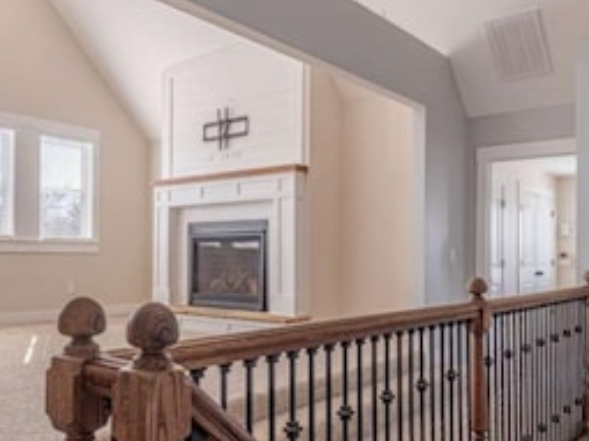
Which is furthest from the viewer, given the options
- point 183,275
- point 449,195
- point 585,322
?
point 183,275

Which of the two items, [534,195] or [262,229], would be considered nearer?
[262,229]

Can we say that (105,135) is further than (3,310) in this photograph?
Yes

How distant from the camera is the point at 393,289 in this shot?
6014 millimetres

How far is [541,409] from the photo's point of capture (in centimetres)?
356

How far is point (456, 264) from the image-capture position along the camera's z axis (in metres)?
5.86

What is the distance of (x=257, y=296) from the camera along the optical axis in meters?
6.08

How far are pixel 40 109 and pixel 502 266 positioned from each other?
197 inches

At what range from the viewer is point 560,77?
5501 millimetres

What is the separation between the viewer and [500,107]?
5.86m

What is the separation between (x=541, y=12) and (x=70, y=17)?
4500 millimetres

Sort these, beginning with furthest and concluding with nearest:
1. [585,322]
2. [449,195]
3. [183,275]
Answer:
[183,275] → [449,195] → [585,322]

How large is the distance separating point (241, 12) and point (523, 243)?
16.1 ft

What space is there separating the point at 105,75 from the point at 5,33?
1286 millimetres

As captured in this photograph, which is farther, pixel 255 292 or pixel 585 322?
pixel 255 292

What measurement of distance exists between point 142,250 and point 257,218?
2.03 m

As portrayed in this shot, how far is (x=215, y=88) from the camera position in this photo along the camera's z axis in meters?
6.50

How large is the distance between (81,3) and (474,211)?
14.5 ft

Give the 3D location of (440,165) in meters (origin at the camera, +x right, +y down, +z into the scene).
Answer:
(1.19, -0.46, 5.52)

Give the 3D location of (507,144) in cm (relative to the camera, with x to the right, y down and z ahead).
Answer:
(184, -66, 588)

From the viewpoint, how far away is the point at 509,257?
6651mm

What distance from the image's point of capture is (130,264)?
7253mm

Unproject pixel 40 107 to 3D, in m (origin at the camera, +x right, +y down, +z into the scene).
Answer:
(-2.72, -1.20, 6.30)
